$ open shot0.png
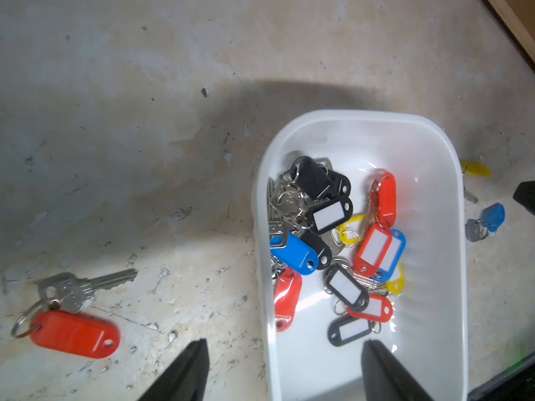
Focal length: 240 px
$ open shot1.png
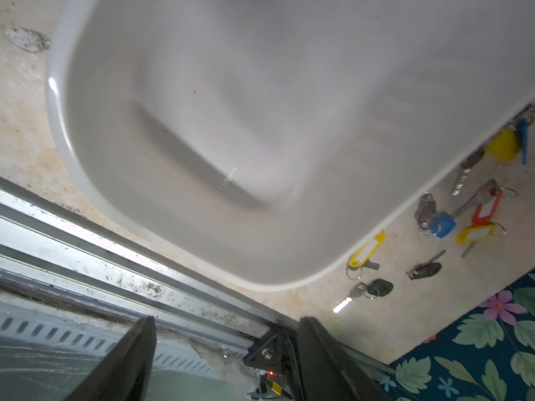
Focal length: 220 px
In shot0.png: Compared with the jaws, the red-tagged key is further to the left in the image.
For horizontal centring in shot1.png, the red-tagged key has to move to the left.
